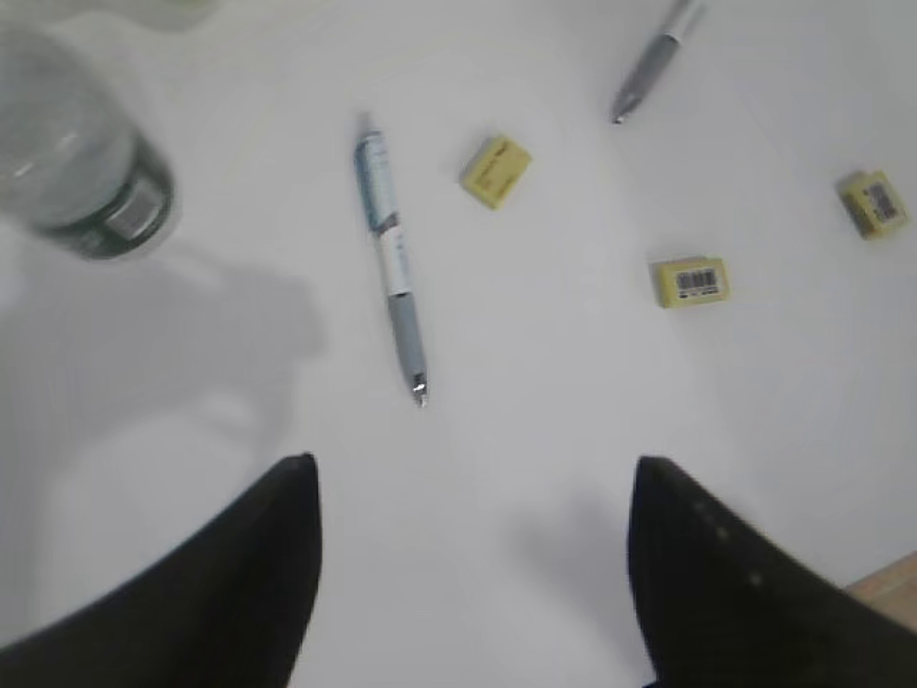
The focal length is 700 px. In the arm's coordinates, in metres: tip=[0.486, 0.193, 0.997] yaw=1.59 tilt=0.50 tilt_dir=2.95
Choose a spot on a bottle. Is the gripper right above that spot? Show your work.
Bottle: pixel (88, 185)
Spot straight below the gripper: (411, 440)
Error right in the image: about -0.117 m
Error up in the image: about 0.091 m
Image right, in the arm's axes = (cos(yaw), sin(yaw)) = (cos(1.59), sin(1.59)) = (-0.019, 1.000)
Image up, in the arm's axes = (-sin(yaw), cos(yaw)) = (-1.000, -0.019)
Move = error right * image right + error up * image up = -0.117 * (-0.019, 1.000) + 0.091 * (-1.000, -0.019) = (-0.089, -0.119) m
New position = tip + move = (0.486, 0.193) + (-0.089, -0.119) = (0.397, 0.074) m
Distance to move = sqrt((-0.089)^2 + (-0.119)^2) = 0.149 m
Lined up (within 0.02 m)? 0.149 >= 0.02, so no
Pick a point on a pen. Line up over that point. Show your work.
Pen: pixel (374, 172)
Spot straight below the gripper: (411, 440)
Error right in the image: about -0.021 m
Error up in the image: about 0.127 m
Image right, in the arm's axes = (cos(yaw), sin(yaw)) = (cos(1.59), sin(1.59)) = (-0.019, 1.000)
Image up, in the arm's axes = (-sin(yaw), cos(yaw)) = (-1.000, -0.019)
Move = error right * image right + error up * image up = -0.021 * (-0.019, 1.000) + 0.127 * (-1.000, -0.019) = (-0.127, -0.023) m
New position = tip + move = (0.486, 0.193) + (-0.127, -0.023) = (0.359, 0.170) m
Distance to move = sqrt((-0.127)^2 + (-0.023)^2) = 0.129 m
Lined up before moving (within 0.02 m)? 0.129 >= 0.02, so no
